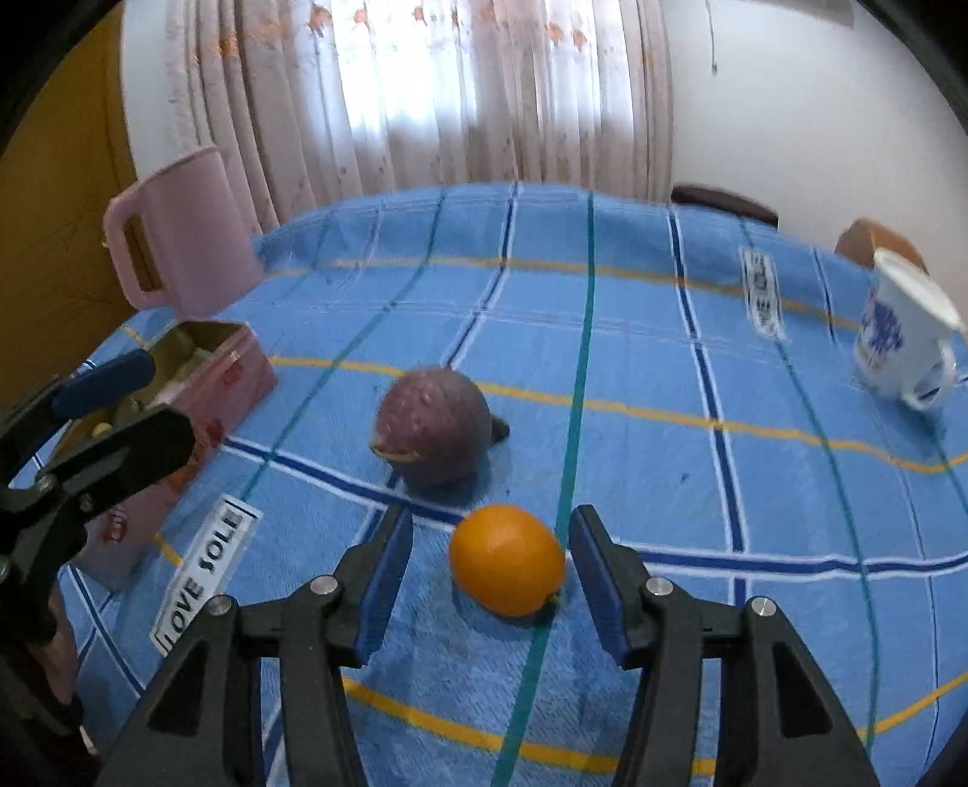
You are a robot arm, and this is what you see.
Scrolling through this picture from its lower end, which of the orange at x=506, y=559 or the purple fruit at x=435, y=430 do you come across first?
the orange
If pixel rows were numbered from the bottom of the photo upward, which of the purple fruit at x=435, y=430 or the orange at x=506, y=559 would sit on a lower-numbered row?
the orange
